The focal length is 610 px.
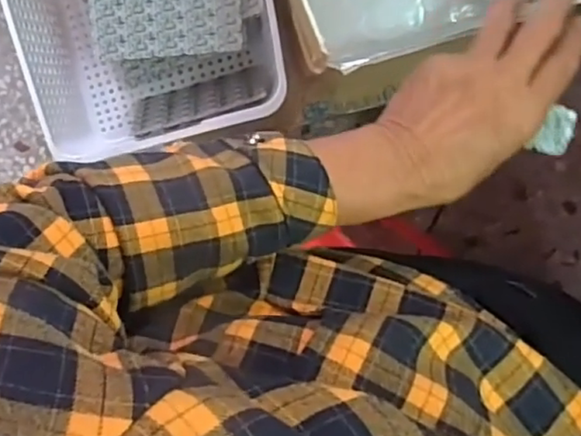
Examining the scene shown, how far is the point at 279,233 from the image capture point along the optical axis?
357mm

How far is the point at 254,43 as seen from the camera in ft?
2.317

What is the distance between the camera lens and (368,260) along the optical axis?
42.5 cm

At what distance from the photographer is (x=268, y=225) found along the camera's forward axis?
353mm

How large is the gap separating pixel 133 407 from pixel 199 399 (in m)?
0.021

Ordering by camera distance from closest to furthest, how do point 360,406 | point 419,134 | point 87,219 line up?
point 360,406 < point 87,219 < point 419,134

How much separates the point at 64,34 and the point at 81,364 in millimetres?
620

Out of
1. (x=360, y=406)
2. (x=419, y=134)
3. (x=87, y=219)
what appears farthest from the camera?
(x=419, y=134)

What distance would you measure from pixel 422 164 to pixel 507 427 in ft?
0.492

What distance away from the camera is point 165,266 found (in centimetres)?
32.9

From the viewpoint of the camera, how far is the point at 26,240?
250 mm

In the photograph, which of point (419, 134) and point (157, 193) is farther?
point (419, 134)

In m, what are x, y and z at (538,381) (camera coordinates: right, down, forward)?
(0.130, 0.086, 0.368)

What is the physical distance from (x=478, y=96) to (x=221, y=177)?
0.164 m

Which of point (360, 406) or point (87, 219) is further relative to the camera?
point (87, 219)

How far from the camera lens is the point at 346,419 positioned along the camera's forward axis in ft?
0.732

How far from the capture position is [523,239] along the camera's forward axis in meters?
1.048

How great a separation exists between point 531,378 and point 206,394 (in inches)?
9.36

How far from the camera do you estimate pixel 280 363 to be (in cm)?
31.2

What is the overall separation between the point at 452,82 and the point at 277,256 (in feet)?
0.496

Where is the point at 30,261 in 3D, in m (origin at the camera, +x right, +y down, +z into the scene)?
(-0.098, 0.016, 0.217)

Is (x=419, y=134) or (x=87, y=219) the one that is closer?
(x=87, y=219)

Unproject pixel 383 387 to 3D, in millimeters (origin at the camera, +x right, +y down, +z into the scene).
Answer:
(41, 79, 310)
